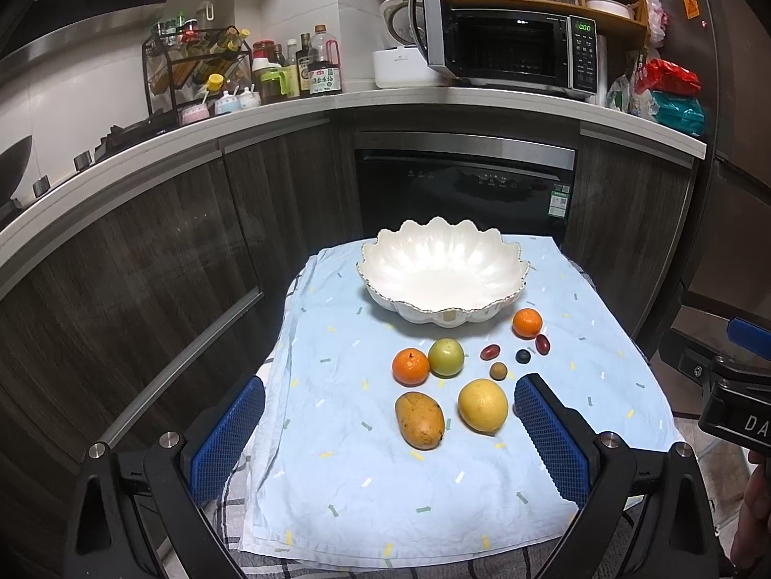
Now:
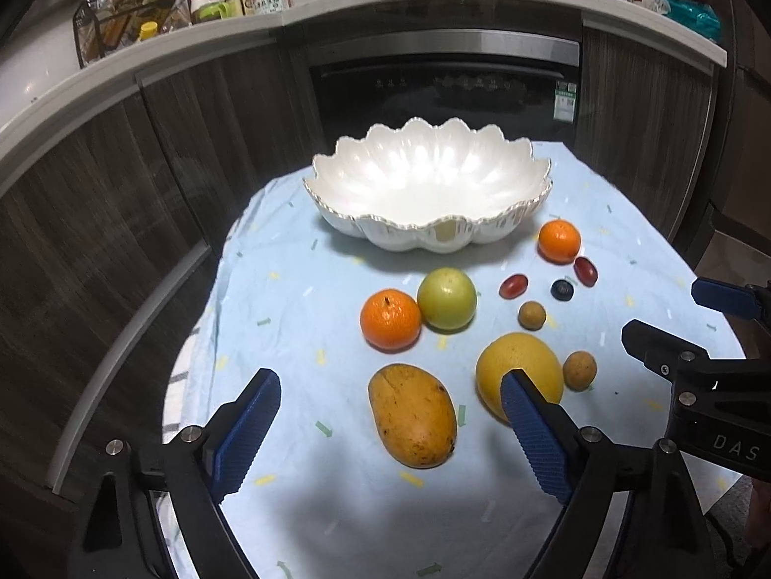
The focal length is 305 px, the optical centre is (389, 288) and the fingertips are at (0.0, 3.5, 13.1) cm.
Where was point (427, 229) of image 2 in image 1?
[438, 313]
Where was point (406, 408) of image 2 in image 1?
[418, 412]
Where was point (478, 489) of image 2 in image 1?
[455, 464]
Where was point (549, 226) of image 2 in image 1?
[521, 312]
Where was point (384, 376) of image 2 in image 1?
[405, 397]
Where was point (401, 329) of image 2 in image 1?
[417, 372]
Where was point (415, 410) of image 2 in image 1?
[423, 414]
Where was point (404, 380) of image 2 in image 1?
[417, 399]
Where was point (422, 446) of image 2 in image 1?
[425, 433]
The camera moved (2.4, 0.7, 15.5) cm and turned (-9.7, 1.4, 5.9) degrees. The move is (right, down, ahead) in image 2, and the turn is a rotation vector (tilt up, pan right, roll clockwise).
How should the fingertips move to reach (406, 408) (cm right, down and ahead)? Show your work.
Match in image 1: (418, 412)
Lens distortion: too large to triangulate
Depth by eye ≈ 16.4 cm
Right of the camera ≈ 1.0 cm
Down from the camera ≈ 6.8 cm
Offset = (right, down, depth) − fingertips = (1.0, 6.8, 16.4) − (0.0, 3.5, 13.1) = (1.0, 3.3, 3.3) cm
If I closed now, would that point be between the fingertips? no
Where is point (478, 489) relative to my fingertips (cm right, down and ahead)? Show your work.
Match in image 1: (455, 464)
Lens distortion: large, but it mostly cancels out here
Corrected for the turn = (455, 464) rotated by (9.7, -1.4, -5.9) degrees = (456, 394)
Disparity in y = 394 − 489 = -95 px
Pixels from centre = 394 − 288 = 106 px
Depth = (focal length × move down − pixels from centre × move ahead) / disparity = (305 × 0.7 − 106 × 15.5) / (-95) = (213.5 − 1643) / (-95) = -1429.5 / (-95) = 15.0 cm
Right of the camera ≈ 5.4 cm
Down from the camera ≈ 12.1 cm
Offset = (right, down, depth) − fingertips = (5.4, 12.1, 15.0) − (0.0, 3.5, 13.1) = (5.4, 8.6, 1.9) cm
If I closed now, would that point be between the fingertips? no
